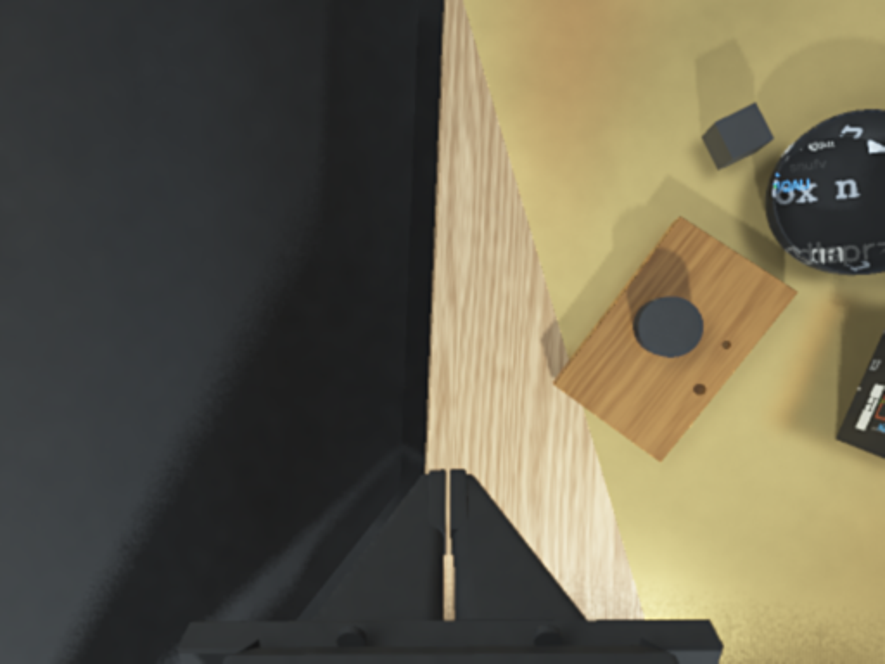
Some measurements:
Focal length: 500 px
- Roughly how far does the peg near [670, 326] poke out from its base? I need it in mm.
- about 18 millimeters
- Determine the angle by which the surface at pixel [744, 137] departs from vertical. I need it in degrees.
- about 90°
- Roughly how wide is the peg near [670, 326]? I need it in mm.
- about 37 millimeters
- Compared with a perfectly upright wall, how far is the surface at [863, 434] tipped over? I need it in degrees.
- about 0°
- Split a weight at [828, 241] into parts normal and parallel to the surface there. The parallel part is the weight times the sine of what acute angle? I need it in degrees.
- about 0°
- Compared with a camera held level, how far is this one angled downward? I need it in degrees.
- about 80°
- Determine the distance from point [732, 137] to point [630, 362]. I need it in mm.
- about 149 millimeters
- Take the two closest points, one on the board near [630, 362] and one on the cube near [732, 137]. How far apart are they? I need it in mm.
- about 42 millimeters
